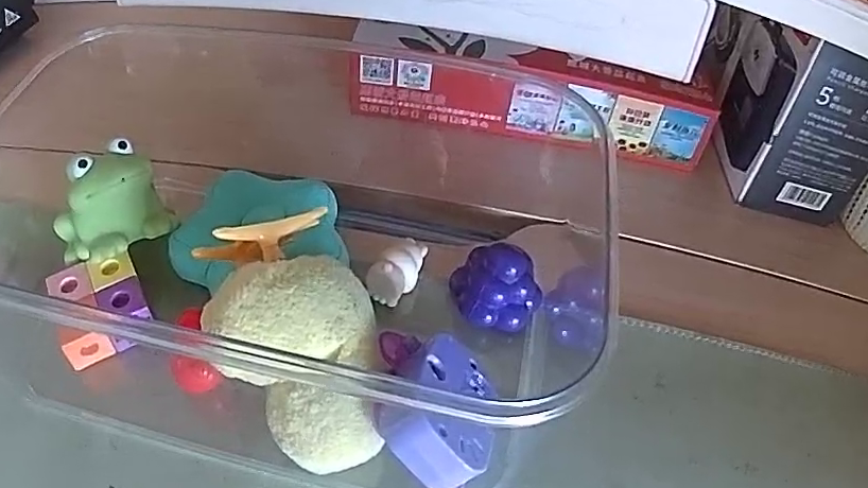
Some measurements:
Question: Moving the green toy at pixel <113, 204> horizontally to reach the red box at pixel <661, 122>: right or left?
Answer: right

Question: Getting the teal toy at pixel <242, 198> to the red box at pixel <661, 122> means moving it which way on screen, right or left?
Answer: right

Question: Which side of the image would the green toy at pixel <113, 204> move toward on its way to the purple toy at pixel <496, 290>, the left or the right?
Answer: right

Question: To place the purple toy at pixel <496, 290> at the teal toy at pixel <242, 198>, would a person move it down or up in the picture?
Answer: up

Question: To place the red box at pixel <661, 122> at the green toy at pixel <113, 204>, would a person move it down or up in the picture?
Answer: down

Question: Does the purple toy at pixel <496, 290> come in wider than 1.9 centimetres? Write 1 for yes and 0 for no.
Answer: 1

